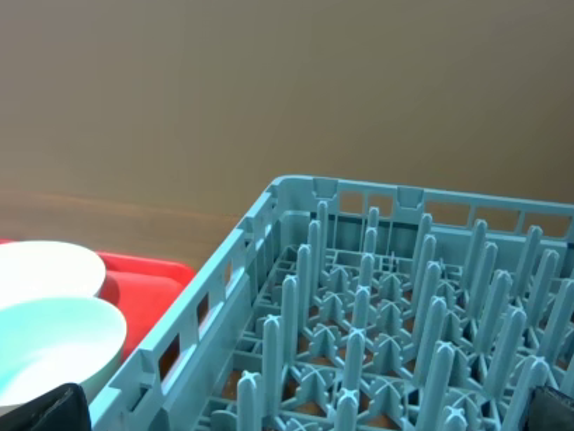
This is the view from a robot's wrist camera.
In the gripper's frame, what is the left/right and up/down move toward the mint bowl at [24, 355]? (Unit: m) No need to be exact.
left by 0.22 meters / down by 0.16 meters
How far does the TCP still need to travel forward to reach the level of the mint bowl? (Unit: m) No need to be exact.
0.21 meters
